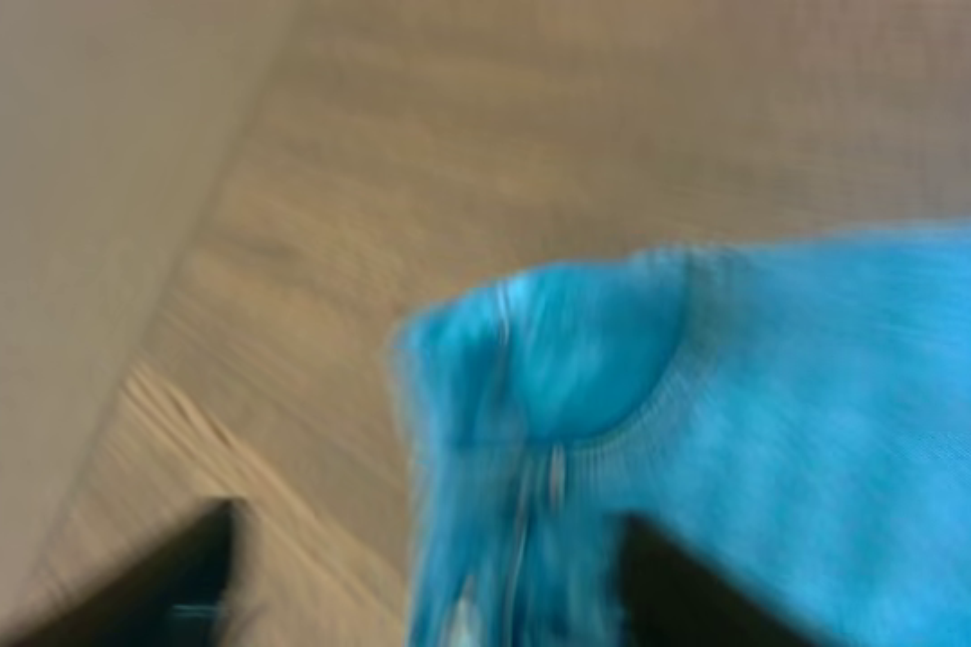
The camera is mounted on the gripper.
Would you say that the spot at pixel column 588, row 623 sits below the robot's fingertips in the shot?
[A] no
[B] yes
B

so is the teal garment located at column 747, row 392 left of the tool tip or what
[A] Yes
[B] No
B

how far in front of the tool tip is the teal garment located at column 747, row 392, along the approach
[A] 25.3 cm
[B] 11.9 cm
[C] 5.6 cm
B

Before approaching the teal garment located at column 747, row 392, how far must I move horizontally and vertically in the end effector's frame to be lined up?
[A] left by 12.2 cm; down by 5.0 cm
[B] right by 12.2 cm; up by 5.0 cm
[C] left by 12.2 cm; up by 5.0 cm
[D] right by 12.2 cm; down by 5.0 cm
D

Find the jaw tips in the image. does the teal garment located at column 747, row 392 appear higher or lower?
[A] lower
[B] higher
B

